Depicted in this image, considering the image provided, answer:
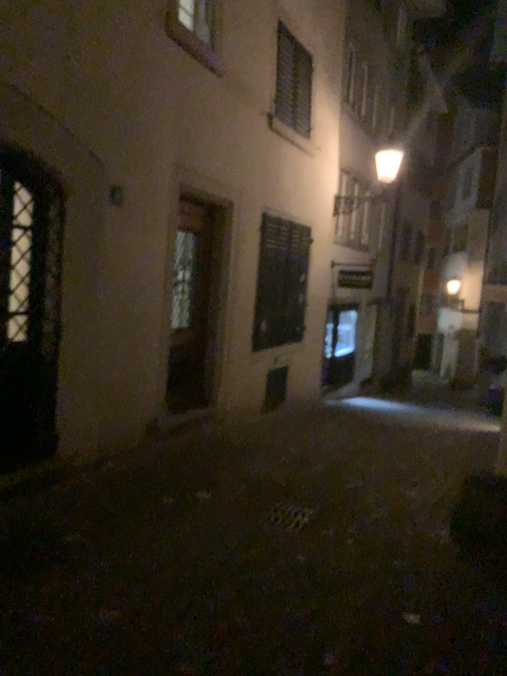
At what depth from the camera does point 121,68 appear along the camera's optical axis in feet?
15.4

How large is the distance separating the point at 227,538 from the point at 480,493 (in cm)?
179

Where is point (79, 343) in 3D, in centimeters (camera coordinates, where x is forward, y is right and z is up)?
(477, -145, -11)

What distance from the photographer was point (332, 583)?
3355 millimetres

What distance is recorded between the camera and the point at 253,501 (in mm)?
4750

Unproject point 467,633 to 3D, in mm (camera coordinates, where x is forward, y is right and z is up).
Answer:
(2877, 1085, -1530)

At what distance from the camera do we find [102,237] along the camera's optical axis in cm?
486

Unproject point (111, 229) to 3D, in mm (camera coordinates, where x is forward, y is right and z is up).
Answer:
(4918, -1222, 870)

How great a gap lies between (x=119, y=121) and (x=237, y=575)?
3650 mm

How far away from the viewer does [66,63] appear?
4.16m

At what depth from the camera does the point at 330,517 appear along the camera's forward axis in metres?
4.50

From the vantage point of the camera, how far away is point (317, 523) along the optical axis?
4371 mm

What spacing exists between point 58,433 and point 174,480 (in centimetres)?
105

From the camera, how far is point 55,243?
14.9 ft

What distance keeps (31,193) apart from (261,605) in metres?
3.30

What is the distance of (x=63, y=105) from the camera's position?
4230 millimetres
